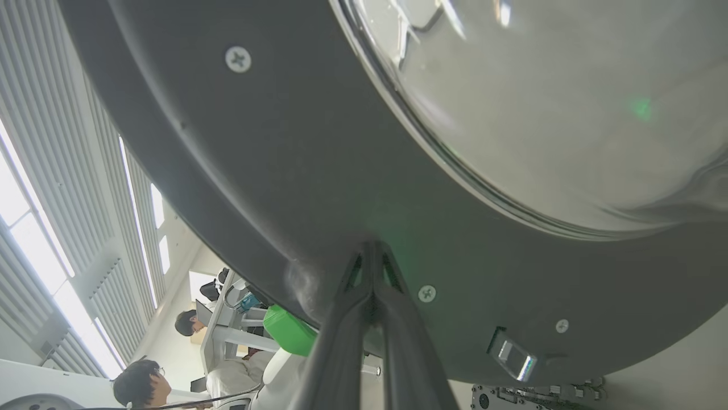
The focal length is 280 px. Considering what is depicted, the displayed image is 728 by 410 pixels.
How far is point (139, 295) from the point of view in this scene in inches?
122.33

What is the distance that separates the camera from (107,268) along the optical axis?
8.474ft

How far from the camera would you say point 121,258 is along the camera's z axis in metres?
2.757
